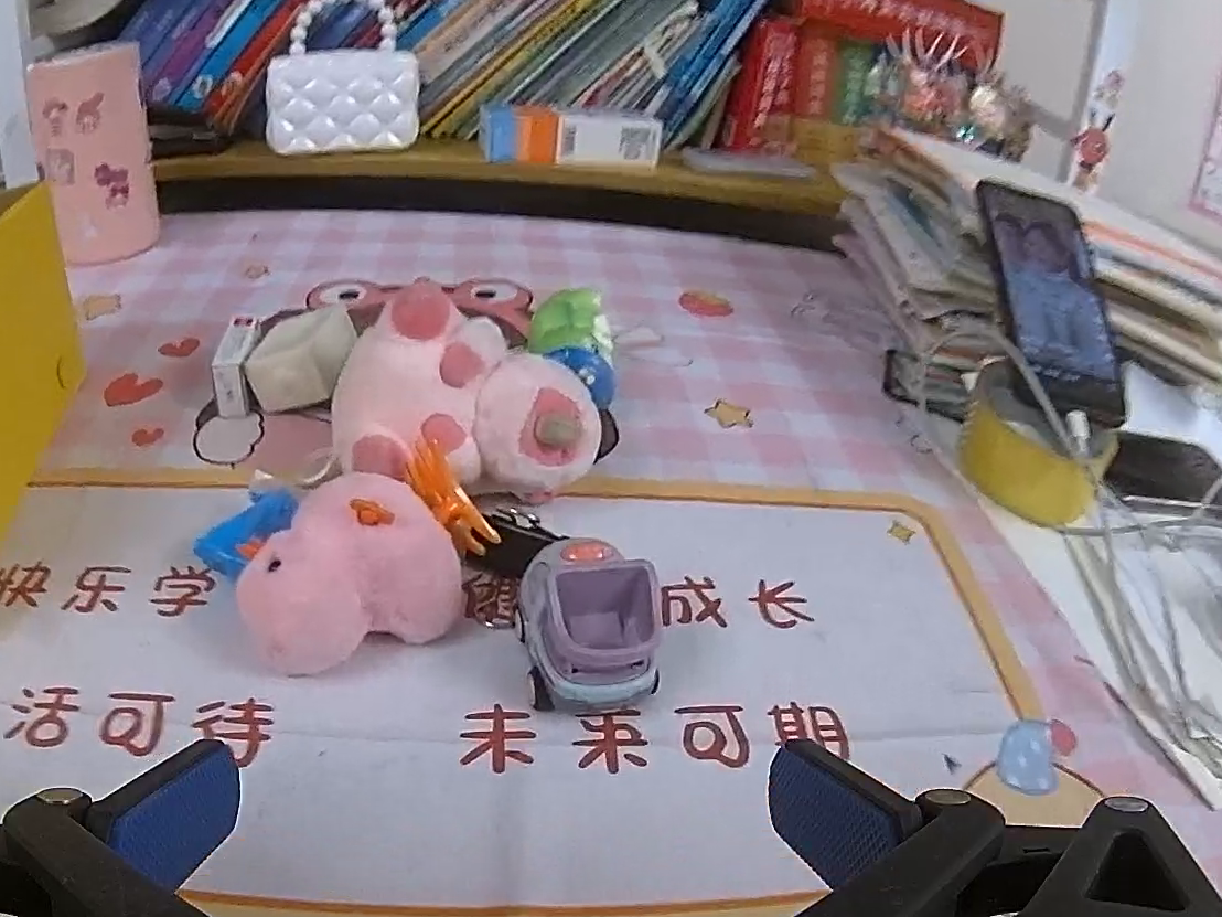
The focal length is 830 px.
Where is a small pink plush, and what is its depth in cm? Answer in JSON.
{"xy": [338, 590], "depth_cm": 26.1}
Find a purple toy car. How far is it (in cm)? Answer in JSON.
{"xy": [597, 629], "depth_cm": 26.5}
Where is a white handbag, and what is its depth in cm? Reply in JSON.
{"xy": [343, 99], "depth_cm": 58.3}
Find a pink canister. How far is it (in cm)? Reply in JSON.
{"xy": [95, 149], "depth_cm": 48.4}
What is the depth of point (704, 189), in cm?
62.4
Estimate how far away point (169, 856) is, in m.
0.100
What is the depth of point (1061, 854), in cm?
7.0
